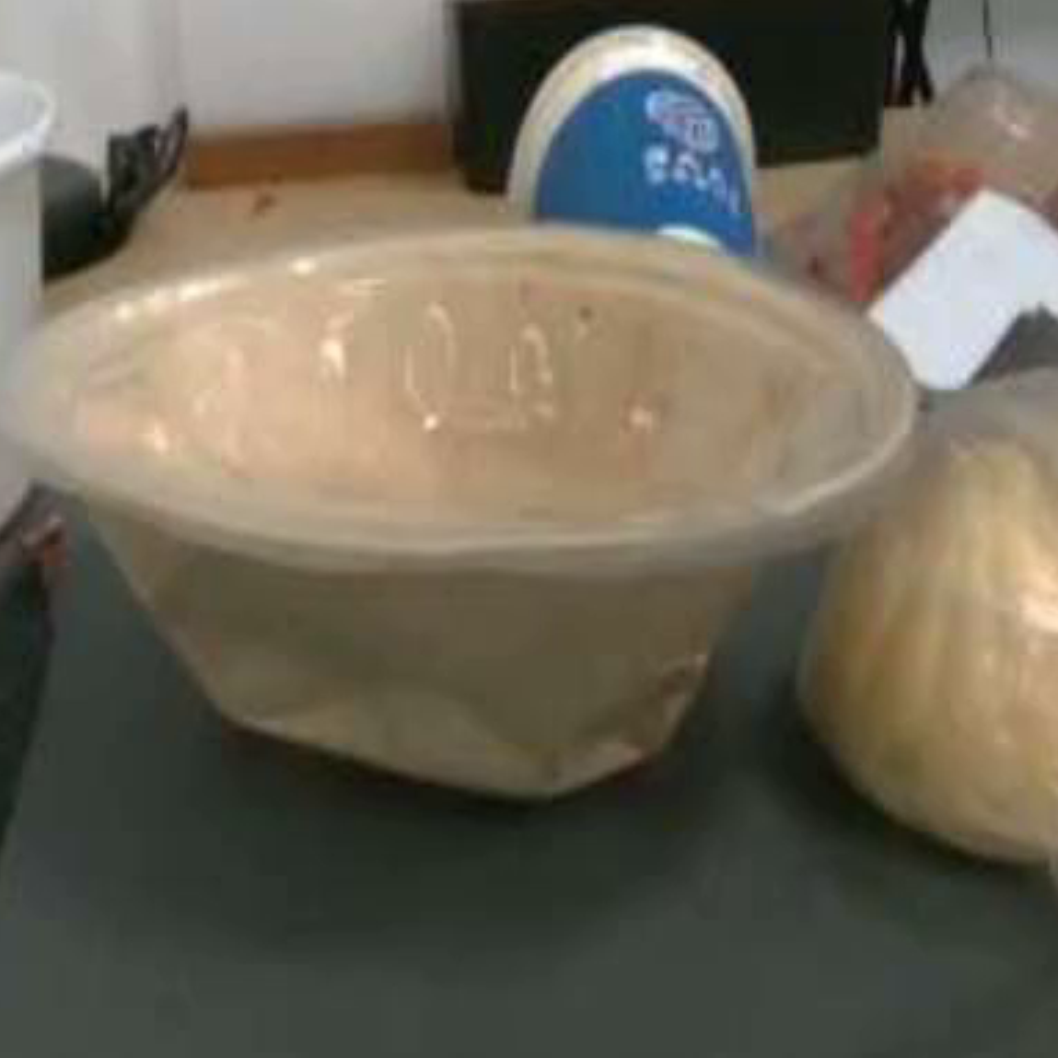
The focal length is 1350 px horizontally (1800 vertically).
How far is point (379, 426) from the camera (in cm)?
34.9
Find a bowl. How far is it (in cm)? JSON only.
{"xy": [529, 600], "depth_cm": 23.1}
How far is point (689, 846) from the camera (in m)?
0.265
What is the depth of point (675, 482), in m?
0.303
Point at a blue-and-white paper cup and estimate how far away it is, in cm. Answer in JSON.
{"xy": [639, 131], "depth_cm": 42.9}
